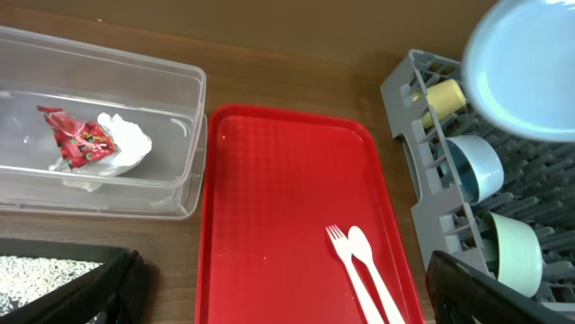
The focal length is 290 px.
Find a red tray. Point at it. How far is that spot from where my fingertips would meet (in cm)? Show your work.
Where the fingertips would meet: at (283, 265), depth ≈ 9.5 cm
Red tray: at (294, 181), depth ≈ 46.4 cm
Ahead = object depth - fingertip depth = 46.4 - 9.5 = 36.9 cm
Right of the fingertips ≈ 1.3 cm
Down from the fingertips ≈ -0.4 cm
Distance = √(ahead² + right² + down²) = √(36.9² + 1.3² + (-0.4)²) = 36.9 cm
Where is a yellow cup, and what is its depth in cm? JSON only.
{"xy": [446, 97], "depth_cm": 52.9}
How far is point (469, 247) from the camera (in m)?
0.39
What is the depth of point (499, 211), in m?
0.50
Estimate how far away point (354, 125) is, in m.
0.56
